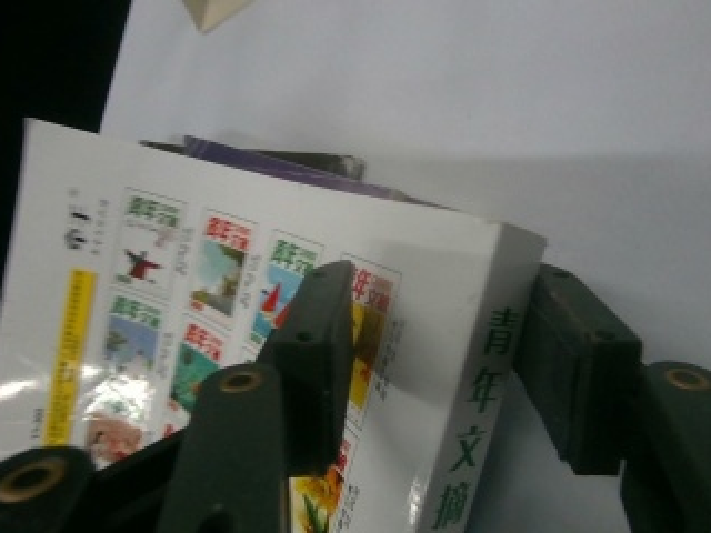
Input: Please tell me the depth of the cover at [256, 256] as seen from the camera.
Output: about 13.1 cm
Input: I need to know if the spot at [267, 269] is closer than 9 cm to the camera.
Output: nope
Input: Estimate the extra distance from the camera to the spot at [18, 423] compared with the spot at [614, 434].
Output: about 13.2 cm
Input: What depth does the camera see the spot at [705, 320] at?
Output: about 9.1 cm
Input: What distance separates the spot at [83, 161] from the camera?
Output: about 18.6 cm
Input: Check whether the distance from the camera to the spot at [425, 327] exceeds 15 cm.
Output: nope
